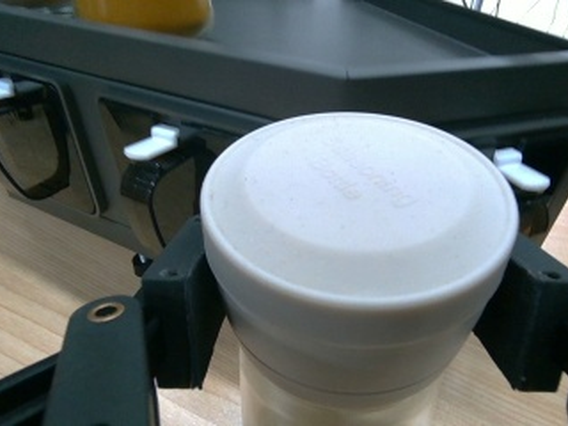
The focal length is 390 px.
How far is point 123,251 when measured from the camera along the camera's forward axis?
0.896 ft

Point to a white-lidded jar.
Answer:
(357, 240)

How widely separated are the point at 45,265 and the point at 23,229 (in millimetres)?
46

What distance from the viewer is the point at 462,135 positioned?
14.1 centimetres

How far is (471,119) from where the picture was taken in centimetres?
14.2

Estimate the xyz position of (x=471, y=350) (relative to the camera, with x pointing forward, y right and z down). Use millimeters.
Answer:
(210, 105, 77)

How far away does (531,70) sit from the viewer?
13.6 cm

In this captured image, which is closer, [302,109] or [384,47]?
[302,109]

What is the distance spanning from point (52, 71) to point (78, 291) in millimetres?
132

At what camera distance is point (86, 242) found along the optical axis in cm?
28.0

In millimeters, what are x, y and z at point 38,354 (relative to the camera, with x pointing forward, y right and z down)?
(215, -132, 76)

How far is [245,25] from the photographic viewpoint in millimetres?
256

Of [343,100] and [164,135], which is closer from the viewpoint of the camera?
[343,100]

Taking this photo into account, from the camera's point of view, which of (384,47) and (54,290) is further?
(54,290)

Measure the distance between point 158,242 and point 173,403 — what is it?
0.281 ft

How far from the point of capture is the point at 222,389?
0.20 m

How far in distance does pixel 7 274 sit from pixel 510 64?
0.30m

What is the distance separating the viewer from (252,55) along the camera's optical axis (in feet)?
0.44
